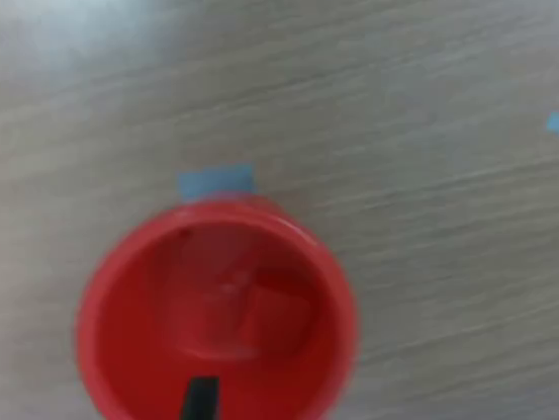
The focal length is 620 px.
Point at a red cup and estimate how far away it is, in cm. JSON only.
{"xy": [221, 288], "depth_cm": 27.8}
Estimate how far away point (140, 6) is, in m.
0.26
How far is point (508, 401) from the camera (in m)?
0.30
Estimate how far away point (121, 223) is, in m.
0.28
